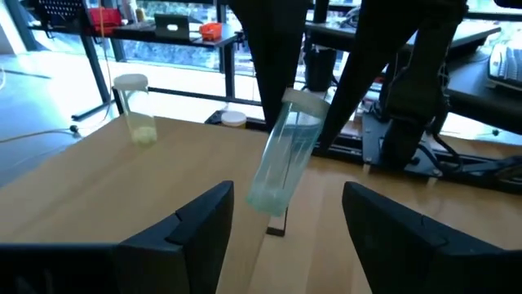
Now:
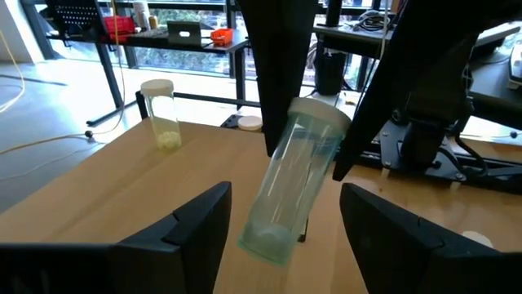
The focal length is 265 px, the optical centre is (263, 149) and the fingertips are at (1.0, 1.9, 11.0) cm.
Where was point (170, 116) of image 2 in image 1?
[145, 111]
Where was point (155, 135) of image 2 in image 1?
[130, 131]
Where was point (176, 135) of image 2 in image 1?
[152, 131]
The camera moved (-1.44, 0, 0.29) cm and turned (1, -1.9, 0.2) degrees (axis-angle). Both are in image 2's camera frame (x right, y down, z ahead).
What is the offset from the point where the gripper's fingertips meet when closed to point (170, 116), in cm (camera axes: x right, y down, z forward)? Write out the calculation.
In image 1: (145, 111)
Lens distortion: small
With the camera's turn undone = (145, 111) rotated by (-1, 1.9, -0.2) degrees = (156, 117)
Disparity in x = 156 - 170 = -14 px
Pixels from centre = 156 - 263 = -107 px
Depth = (focal length * move right - pixels from centre * move ahead) / disparity = (265 * (-1.44) - (-107) * 0.29) / (-14) = (-381.6 - (-31.03)) / (-14) = -350.57 / (-14) = 25.0 cm
Right of the camera = (x - centre x) * depth / focal length = (170 - 263) * 25.0 / 265 = -8.8 cm
Down from the camera = (y - centre y) * depth / focal length = (116 - 149) * 25.0 / 265 = -3.1 cm
From the fingertips = (right, down, depth) - fingertips = (-8.8, -3.1, 25.0) - (1.0, 1.9, 11.0) = (-9.8, -5.0, 14.0) cm
Between the fingers? no
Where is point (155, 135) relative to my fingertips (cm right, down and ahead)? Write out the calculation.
In image 1: (130, 131)
Lens distortion: small
With the camera's turn undone = (130, 131) rotated by (-1, 1.9, -0.2) degrees = (141, 136)
Disparity in x = 141 - 155 = -14 px
Pixels from centre = 141 - 263 = -122 px
Depth = (focal length * move right - pixels from centre * move ahead) / disparity = (265 * (-1.44) - (-122) * 0.29) / (-14) = (-381.6 - (-35.38)) / (-14) = -346.22 / (-14) = 24.7 cm
Right of the camera = (x - centre x) * depth / focal length = (155 - 263) * 24.7 / 265 = -10.1 cm
Down from the camera = (y - centre y) * depth / focal length = (135 - 149) * 24.7 / 265 = -1.3 cm
From the fingertips = (right, down, depth) - fingertips = (-10.1, -1.3, 24.7) - (1.0, 1.9, 11.0) = (-11.1, -3.2, 13.7) cm
Between the fingers? no
